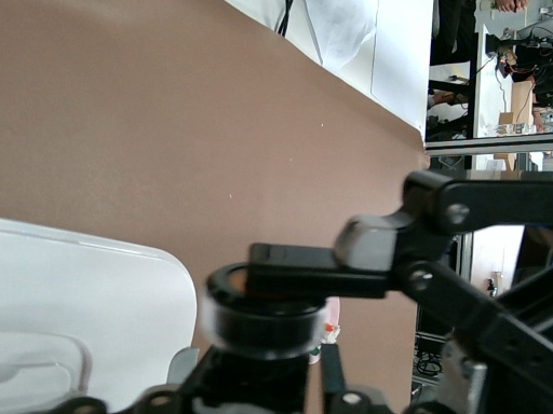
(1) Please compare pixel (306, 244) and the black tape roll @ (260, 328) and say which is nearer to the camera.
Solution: The black tape roll @ (260, 328).
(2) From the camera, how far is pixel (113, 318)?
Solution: 33.8 cm.
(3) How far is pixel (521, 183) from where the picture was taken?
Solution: 13.0 cm.
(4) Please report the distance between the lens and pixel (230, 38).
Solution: 63.7 cm.
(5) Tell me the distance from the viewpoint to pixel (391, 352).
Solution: 112.6 cm.
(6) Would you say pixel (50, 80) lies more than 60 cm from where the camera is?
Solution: No.
